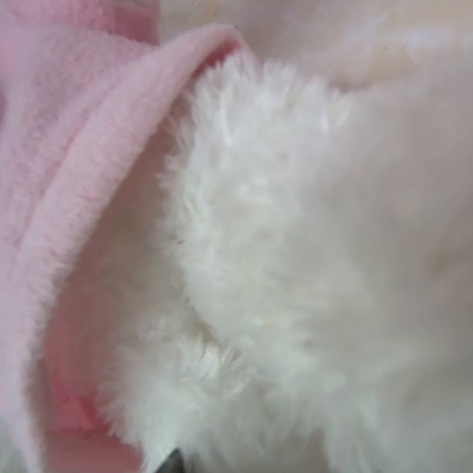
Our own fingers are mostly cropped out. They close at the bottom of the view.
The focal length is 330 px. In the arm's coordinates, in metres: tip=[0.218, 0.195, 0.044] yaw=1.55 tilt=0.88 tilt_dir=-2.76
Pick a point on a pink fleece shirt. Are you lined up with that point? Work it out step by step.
Pink fleece shirt: at (8, 138)
Where the gripper would land if it went straight down: (279, 459)
Gap right in the image ≈ -0.040 m
Gap up in the image ≈ 0.071 m
Image right, in the arm's axes = (cos(yaw), sin(yaw)) = (cos(1.55), sin(1.55)) = (0.021, 1.000)
Image up, in the arm's axes = (-sin(yaw), cos(yaw)) = (-1.000, 0.021)
Move = gap right · image right + gap up · image up = -0.040 · (0.021, 1.000) + 0.071 · (-1.000, 0.021) = (-0.072, -0.039) m
New position = tip + move = (0.218, 0.195) + (-0.072, -0.039) = (0.146, 0.156) m
Length of the move = √((-0.072)² + (-0.039)²) = 0.082 m
Lined up (within 0.02 m)? 0.082 ≥ 0.02, so no
